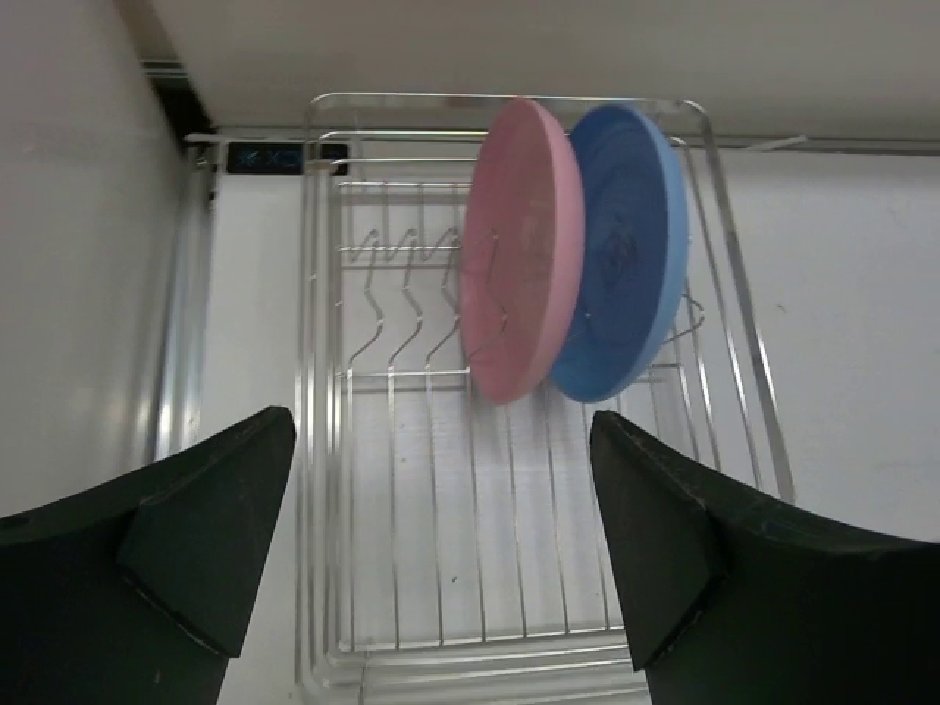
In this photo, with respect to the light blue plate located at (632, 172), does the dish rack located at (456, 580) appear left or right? left
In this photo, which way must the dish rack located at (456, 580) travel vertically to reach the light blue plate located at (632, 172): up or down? up
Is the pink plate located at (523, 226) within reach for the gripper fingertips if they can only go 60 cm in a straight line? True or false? true
